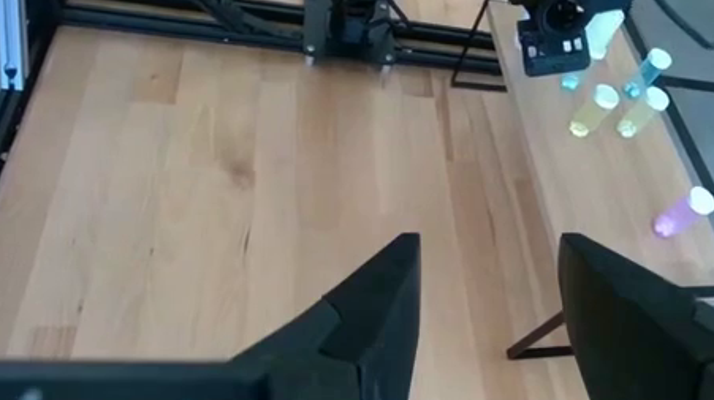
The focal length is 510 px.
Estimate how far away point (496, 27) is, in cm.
62.8
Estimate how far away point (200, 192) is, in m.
0.55
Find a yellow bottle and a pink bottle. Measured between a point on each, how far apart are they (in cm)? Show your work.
Yellow bottle: at (599, 106), depth ≈ 51.5 cm
Pink bottle: at (697, 206), depth ≈ 47.1 cm
Difference across the image ≈ 12.5 cm
Depth difference = 51.5 − 47.1 = 4.4 cm
Total distance = √(difference across the image² + depth difference²) = √(12.5² + 4.4²) = 13.3 cm
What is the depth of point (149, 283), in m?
0.49
